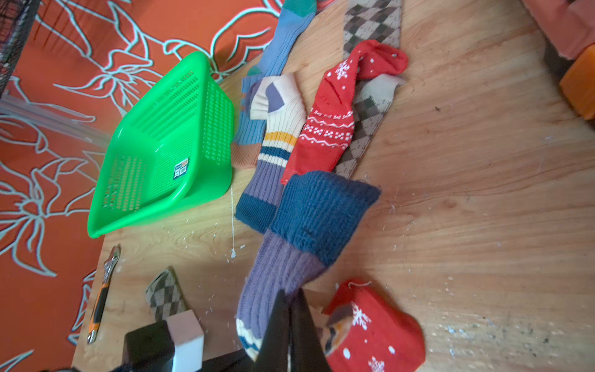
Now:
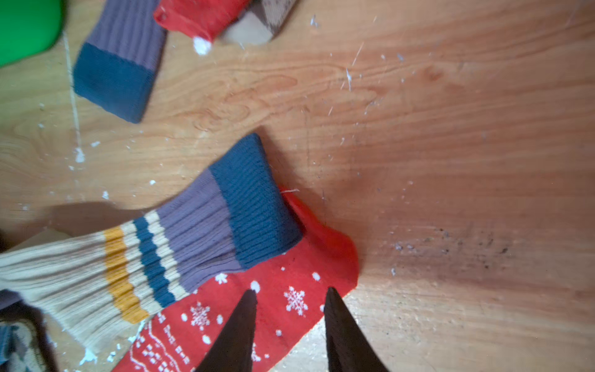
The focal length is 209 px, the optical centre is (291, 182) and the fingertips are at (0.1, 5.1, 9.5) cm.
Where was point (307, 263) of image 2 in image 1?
[384, 338]
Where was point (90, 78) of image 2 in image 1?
[244, 210]
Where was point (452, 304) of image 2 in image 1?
out of view
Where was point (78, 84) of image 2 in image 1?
[237, 213]
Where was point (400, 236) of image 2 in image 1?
[451, 321]
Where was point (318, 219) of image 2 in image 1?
[385, 303]
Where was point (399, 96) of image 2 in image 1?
[429, 218]
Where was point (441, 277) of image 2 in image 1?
[495, 361]
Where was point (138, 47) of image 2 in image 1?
[269, 194]
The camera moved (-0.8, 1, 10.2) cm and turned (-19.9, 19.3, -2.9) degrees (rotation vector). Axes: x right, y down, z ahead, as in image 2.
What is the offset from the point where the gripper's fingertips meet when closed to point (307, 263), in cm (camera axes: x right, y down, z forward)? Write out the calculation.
In image 1: (384, 338)
Lens distortion: small, but non-square pixels can throw off triangulation
Depth ≈ 13.3 cm
Right of the camera ≈ 1.0 cm
Down from the camera ≈ 4.9 cm
From the fingertips = (right, down, depth) − fingertips = (1.0, 4.9, 13.3) − (0.1, 5.1, 9.5) = (0.9, -0.2, 3.8) cm
Between the fingers? no
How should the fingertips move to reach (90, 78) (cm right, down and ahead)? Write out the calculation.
In image 1: (244, 210)
Lens distortion: small
Without the rotation = (244, 210) rotated by (19.9, -19.3, 2.9) degrees = (159, 130)
Shift in x = 159 − 90 = 69 px
Pixels from centre = 159 − 291 = -132 px
Depth = (focal length × move right − pixels from centre × move ahead) ÷ shift = (209 × (-0.8) − (-132) × 10.2) ÷ 69 = (-167.2 − (-1346.4)) ÷ 69 = 1179.2 ÷ 69 = 17.1 cm
Right of the camera ≈ -16.6 cm
Down from the camera ≈ -7.9 cm
From the fingertips = (right, down, depth) − fingertips = (-16.6, -7.9, 17.1) − (0.1, 5.1, 9.5) = (-16.7, -13.0, 7.6) cm
Between the fingers? no
